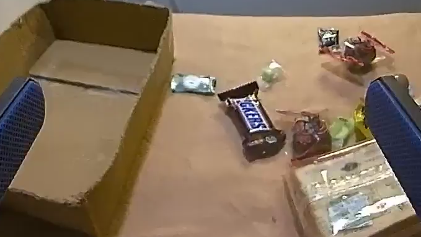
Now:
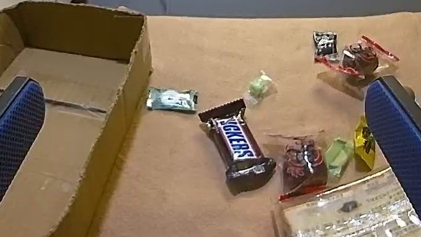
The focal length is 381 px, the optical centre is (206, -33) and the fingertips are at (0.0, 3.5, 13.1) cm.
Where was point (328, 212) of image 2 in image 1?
[332, 170]
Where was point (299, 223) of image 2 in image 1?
[307, 179]
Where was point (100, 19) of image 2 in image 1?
[129, 13]
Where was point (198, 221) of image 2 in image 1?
[218, 185]
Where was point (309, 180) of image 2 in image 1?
[315, 146]
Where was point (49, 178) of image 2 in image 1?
[85, 150]
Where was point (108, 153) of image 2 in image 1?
[139, 128]
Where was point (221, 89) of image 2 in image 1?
[236, 75]
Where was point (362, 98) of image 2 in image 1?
[362, 88]
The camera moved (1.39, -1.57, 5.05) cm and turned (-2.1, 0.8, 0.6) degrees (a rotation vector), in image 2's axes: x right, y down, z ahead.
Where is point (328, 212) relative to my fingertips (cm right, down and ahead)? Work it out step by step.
In image 1: (332, 170)
Lens distortion: too large to triangulate
Estimated depth ≈ 19.7 cm
Right of the camera ≈ 7.8 cm
Down from the camera ≈ 15.6 cm
From the fingertips = (right, down, depth) - fingertips = (7.8, 15.6, 19.7) - (0.0, 3.5, 13.1) = (7.8, 12.1, 6.6) cm
Between the fingers? no
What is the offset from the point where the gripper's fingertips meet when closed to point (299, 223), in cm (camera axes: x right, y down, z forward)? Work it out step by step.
In image 1: (307, 179)
Lens distortion: too large to triangulate
Estimated depth ≈ 19.4 cm
Right of the camera ≈ 5.8 cm
Down from the camera ≈ 16.0 cm
From the fingertips = (right, down, depth) - fingertips = (5.8, 16.0, 19.4) - (0.0, 3.5, 13.1) = (5.8, 12.5, 6.3) cm
Between the fingers? no
